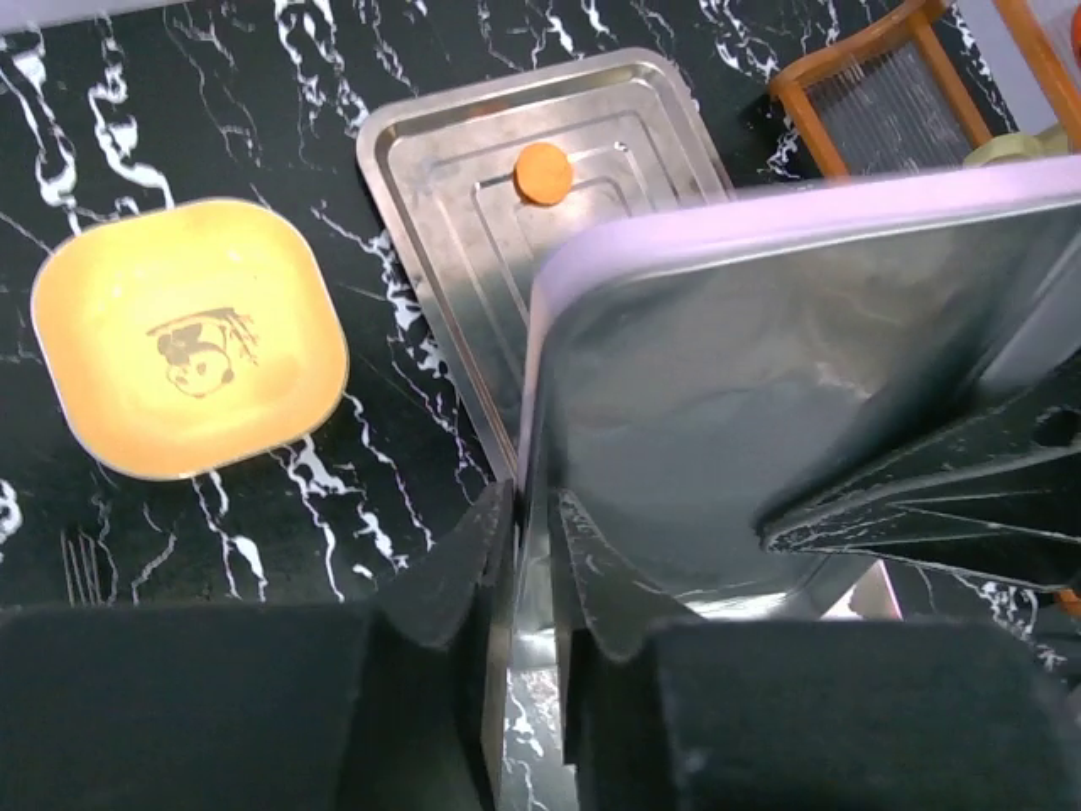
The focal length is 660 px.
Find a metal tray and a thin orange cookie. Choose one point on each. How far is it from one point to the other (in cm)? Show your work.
Metal tray: pixel (436, 152), depth ≈ 44.7 cm
Thin orange cookie: pixel (543, 168), depth ≈ 46.0 cm
Offset in the image plane ≈ 7.3 cm
Depth offset = 46.0 - 44.7 = 1.3 cm
Total distance = sqrt(offset in the image plane^2 + depth offset^2) = sqrt(7.3^2 + 1.3^2) = 7.4 cm
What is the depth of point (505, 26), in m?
0.479
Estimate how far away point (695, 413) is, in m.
0.143
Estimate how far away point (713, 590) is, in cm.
18.2
